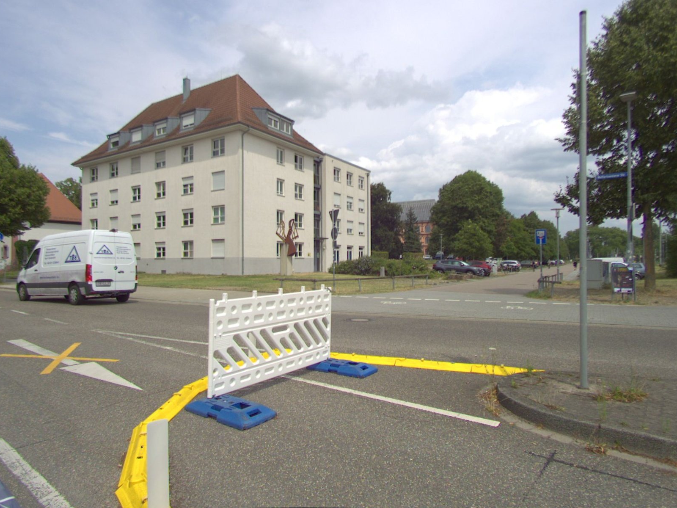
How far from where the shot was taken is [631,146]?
50.3ft

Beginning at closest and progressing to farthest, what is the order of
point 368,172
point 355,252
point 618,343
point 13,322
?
point 618,343
point 13,322
point 355,252
point 368,172

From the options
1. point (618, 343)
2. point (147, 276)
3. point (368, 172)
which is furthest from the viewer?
point (368, 172)

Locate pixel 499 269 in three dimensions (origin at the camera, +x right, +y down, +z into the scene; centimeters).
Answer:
(1859, 171, 5049)

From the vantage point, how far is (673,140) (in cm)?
1790

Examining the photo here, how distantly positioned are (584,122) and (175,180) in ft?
119

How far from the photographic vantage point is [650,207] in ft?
57.9

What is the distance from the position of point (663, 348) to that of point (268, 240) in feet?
100

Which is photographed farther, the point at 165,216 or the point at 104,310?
the point at 165,216

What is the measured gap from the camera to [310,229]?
135ft

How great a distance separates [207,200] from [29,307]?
21.7m

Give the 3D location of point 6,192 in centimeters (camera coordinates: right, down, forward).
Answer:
(-2309, -413, 2767)

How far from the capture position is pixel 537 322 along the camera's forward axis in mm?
10441

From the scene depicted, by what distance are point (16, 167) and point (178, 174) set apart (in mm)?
11874

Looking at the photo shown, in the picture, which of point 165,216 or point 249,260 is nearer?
point 249,260

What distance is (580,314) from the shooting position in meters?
11.8

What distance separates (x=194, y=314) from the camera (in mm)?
11842

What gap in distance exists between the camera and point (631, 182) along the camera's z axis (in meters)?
17.1

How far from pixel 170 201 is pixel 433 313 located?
101 feet

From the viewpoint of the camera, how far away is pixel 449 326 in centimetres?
960

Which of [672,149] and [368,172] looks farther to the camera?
[368,172]

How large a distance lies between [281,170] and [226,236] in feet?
26.6

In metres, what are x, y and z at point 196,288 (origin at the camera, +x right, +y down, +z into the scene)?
(-7.43, 1.79, 21.68)
